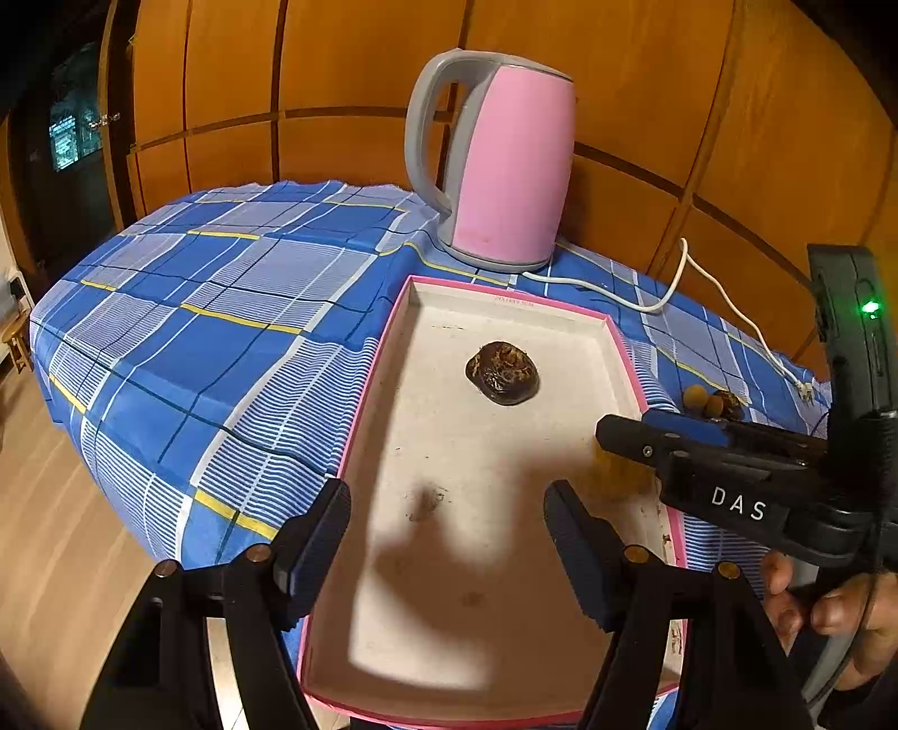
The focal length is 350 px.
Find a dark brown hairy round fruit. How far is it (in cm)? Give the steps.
Position in the image: (506, 376)
Endpoints: (480, 349), (530, 398)
Apparent size = sqrt((530 - 480)^2 + (398 - 349)^2) = 70 px
Real size: about 4.9 cm
Distance = focal length * real size / apparent size = 350 * 4.9 / 70 = 24.5 cm
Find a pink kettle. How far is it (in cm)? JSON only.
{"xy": [500, 201], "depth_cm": 31.4}
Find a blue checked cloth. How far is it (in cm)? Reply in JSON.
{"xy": [204, 353], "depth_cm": 23.9}
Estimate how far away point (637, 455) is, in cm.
14.3
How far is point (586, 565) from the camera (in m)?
0.076
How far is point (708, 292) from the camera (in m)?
0.440
